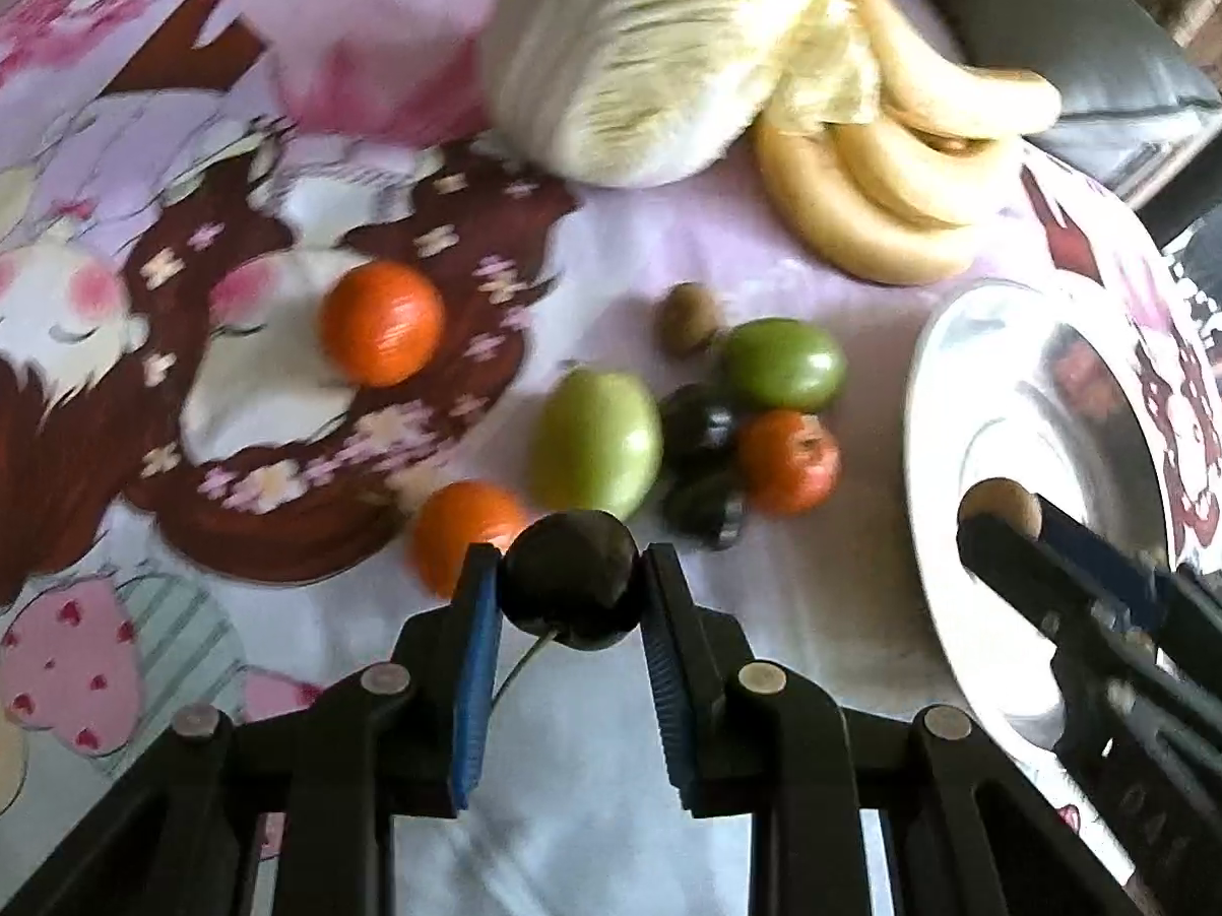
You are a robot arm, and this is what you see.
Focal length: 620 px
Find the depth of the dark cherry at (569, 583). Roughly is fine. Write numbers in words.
eleven centimetres
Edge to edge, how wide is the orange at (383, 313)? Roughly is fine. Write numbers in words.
four centimetres
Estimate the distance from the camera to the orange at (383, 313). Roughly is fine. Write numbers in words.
nineteen centimetres
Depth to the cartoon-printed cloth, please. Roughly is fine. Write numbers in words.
seventeen centimetres
